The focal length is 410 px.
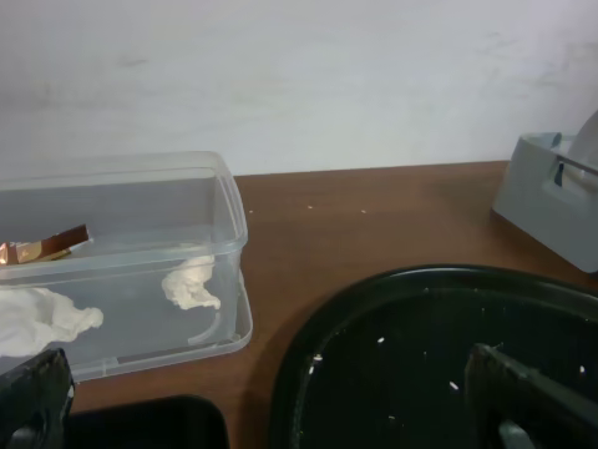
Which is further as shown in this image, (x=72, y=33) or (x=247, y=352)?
(x=72, y=33)

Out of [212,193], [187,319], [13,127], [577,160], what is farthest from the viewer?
[13,127]

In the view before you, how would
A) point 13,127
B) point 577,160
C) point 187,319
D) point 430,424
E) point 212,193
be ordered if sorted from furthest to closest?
point 13,127 → point 577,160 → point 212,193 → point 187,319 → point 430,424

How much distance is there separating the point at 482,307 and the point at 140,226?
0.356m

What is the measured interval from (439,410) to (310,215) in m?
0.298

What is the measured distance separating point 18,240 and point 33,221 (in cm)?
2.9

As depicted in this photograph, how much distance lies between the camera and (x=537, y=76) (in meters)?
0.692

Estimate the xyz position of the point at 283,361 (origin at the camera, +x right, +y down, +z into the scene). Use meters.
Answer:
(-0.012, 0.099, 0.295)

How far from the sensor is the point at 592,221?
1.453ft

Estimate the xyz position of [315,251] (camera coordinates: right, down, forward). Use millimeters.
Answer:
(18, 30, 461)

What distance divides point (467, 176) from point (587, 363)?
0.399 meters

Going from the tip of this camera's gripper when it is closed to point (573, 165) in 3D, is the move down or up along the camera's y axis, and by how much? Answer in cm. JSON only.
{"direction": "up", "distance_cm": 10.0}

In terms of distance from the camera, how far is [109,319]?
27.9 cm

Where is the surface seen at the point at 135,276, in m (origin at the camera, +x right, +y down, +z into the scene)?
(-0.106, 0.033, 0.254)

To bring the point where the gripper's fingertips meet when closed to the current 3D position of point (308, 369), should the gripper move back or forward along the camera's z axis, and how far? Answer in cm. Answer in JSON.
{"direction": "forward", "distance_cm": 21.0}

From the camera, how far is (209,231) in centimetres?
44.6

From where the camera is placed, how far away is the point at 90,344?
29.1 centimetres

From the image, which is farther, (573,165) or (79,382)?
(573,165)

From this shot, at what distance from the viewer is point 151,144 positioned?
57.7 centimetres

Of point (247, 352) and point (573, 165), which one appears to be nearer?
point (247, 352)

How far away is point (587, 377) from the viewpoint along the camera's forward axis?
32.1 centimetres

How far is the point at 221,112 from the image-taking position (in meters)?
0.582

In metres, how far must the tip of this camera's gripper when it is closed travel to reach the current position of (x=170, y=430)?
0.186

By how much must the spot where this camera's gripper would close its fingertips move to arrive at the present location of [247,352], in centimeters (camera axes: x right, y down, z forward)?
(-3.4, 6.9, 22.9)

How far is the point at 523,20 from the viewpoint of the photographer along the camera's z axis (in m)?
0.638

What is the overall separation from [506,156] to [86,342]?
738 millimetres

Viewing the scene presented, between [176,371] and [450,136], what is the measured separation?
59.3 centimetres
